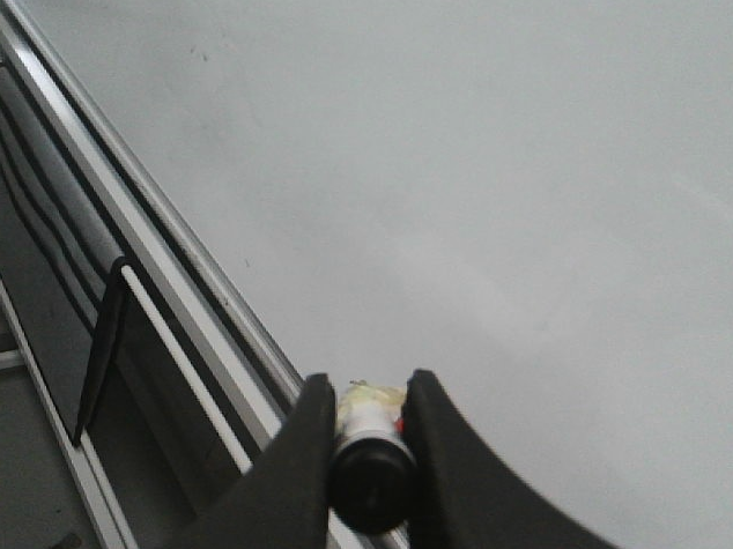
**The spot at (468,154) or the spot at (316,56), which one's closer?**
spot at (468,154)

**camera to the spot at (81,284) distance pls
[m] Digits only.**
0.599

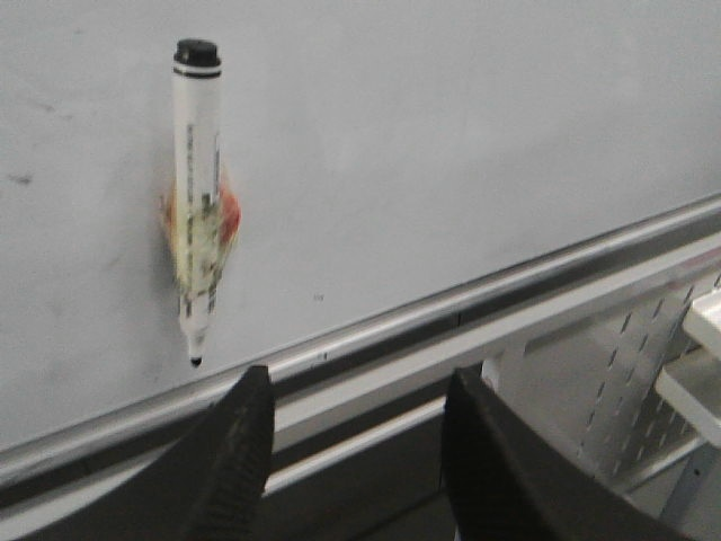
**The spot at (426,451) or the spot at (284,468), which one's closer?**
spot at (284,468)

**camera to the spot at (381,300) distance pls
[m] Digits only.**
0.310

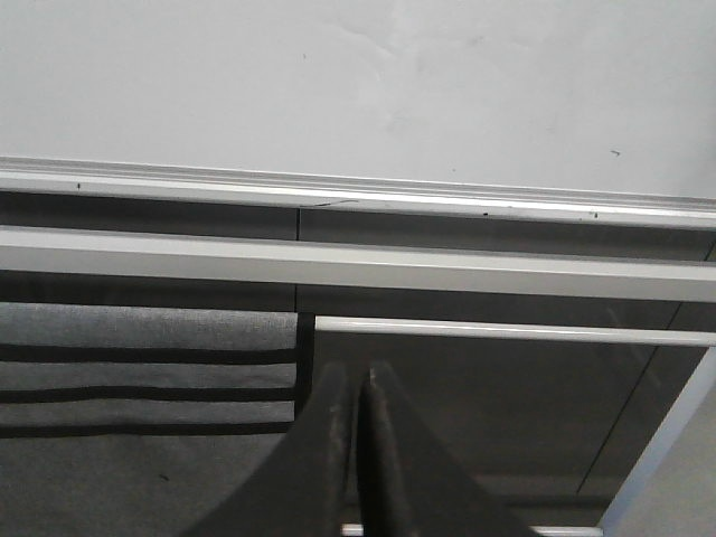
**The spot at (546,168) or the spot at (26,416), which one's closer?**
spot at (546,168)

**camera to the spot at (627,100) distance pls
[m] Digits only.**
0.274

